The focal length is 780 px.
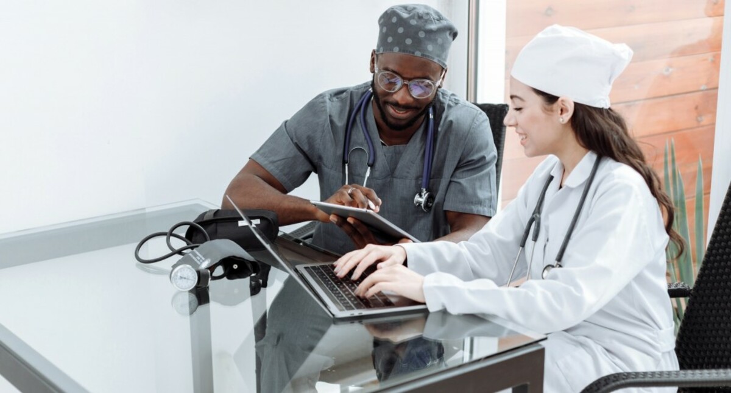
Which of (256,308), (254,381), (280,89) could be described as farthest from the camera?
(280,89)

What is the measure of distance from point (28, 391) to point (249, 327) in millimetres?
390

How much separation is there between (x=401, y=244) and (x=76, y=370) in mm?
724

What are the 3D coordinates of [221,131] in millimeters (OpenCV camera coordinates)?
(-470, -213, 2543)

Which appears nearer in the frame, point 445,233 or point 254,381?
point 254,381

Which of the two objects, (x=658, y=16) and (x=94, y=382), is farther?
(x=658, y=16)

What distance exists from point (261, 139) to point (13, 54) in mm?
818

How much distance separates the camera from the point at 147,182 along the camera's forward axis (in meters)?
2.40

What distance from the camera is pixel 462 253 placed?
1.77 metres

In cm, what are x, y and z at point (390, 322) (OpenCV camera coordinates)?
(4, 22, 135)

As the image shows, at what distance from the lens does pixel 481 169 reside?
2225mm

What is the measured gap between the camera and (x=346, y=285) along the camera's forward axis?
1551 mm

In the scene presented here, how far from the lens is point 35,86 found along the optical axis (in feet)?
7.07

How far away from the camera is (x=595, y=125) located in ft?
5.19

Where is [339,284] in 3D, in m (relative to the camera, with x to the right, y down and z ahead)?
(-0.05, 0.18, 1.56)

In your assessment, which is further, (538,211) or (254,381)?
(538,211)

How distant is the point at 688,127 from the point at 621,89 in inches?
10.9

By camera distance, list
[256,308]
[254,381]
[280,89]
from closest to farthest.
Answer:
[254,381], [256,308], [280,89]

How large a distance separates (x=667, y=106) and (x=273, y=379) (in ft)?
5.74

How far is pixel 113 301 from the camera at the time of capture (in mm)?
1626

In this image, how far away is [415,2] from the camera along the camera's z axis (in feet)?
9.57

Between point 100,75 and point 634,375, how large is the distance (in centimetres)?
167

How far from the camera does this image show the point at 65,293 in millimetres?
1675
